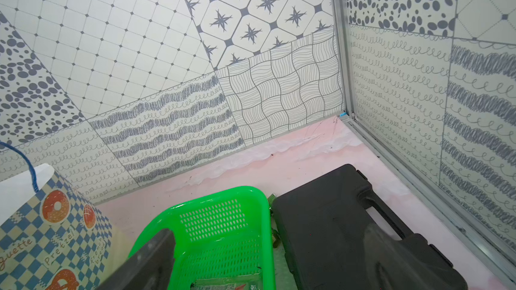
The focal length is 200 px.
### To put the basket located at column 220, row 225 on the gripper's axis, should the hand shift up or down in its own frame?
down

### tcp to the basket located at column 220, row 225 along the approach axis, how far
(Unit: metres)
0.231 m

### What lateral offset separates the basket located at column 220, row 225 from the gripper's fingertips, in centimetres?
left: 10.2 cm

